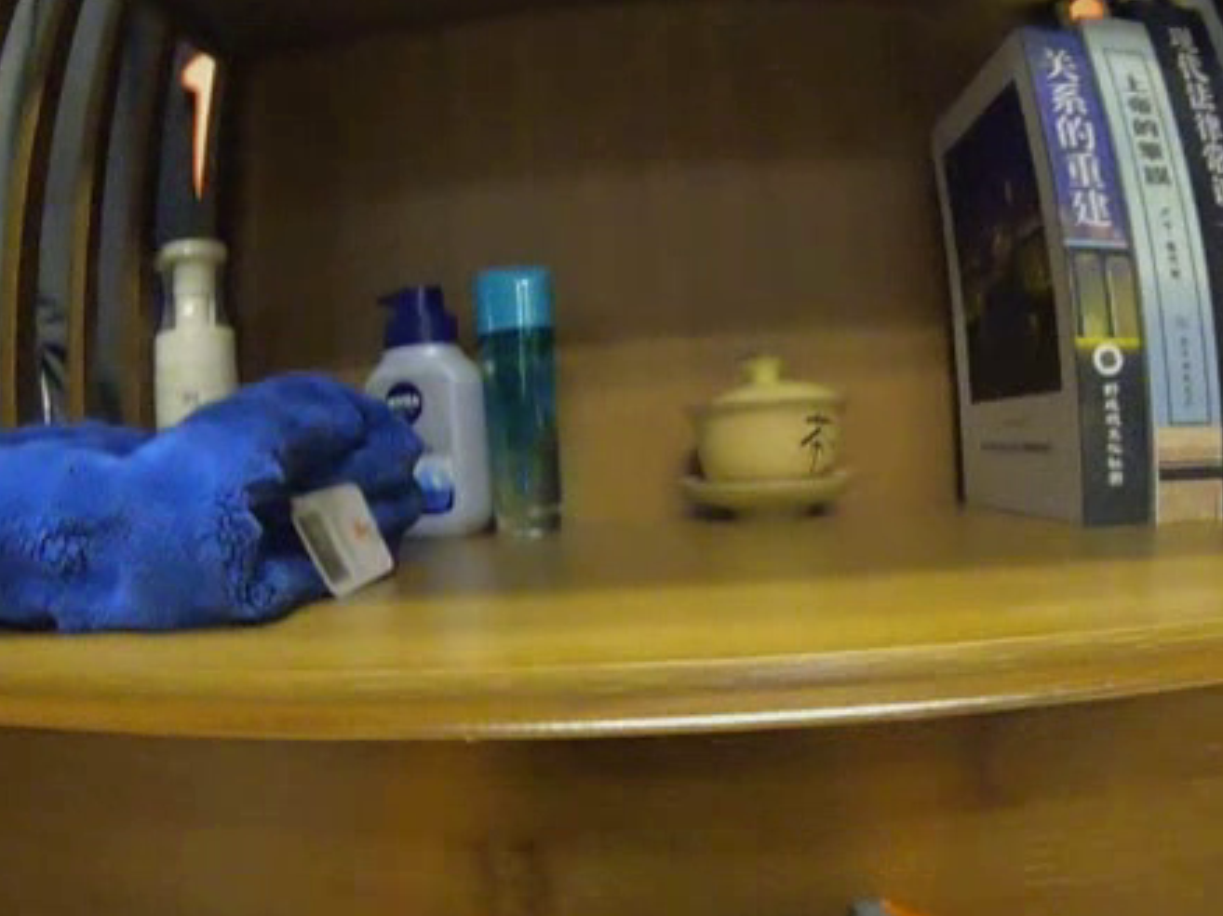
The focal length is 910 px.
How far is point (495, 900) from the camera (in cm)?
16.0
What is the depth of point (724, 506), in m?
0.440
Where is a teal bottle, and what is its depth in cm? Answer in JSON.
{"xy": [517, 397], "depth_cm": 42.6}
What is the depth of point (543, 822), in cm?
15.8
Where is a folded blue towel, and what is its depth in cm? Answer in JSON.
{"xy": [107, 518], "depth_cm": 19.6}
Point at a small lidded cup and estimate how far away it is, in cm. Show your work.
Pixel: (766, 434)
Edges: (692, 441), (840, 430)
Apparent span = sqrt((840 - 692)**2 + (441 - 430)**2) = 148 px
Actual span ~ 7.0 cm
Distance from the camera = focal length * actual span / apparent span = 910 * 7.0 / 148 = 43.0 cm
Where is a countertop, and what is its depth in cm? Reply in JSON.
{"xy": [791, 638], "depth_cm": 17.3}
